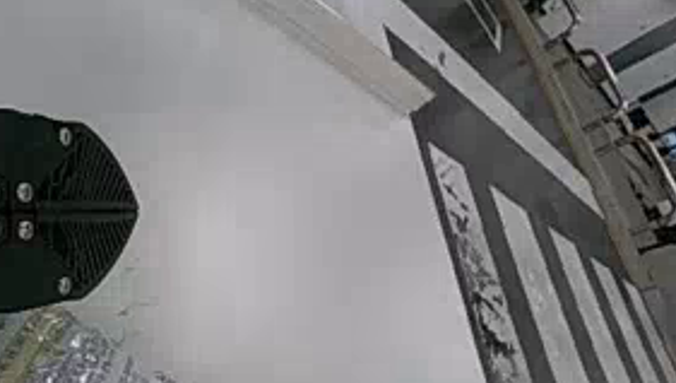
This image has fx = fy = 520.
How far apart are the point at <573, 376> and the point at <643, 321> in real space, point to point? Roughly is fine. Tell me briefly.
Around 265 cm, point to point.
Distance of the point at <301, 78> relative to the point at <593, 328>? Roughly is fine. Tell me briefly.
Best guess: 388 cm.
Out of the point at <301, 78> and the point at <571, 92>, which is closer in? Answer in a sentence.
Pretty sure it's the point at <301, 78>.
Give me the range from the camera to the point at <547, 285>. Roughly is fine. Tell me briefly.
Estimated at 339 cm.
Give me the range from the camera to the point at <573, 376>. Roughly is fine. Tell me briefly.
Maybe 302 cm.
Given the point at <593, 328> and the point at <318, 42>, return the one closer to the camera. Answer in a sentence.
The point at <318, 42> is closer to the camera.
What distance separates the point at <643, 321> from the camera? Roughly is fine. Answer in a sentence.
That's 516 cm.
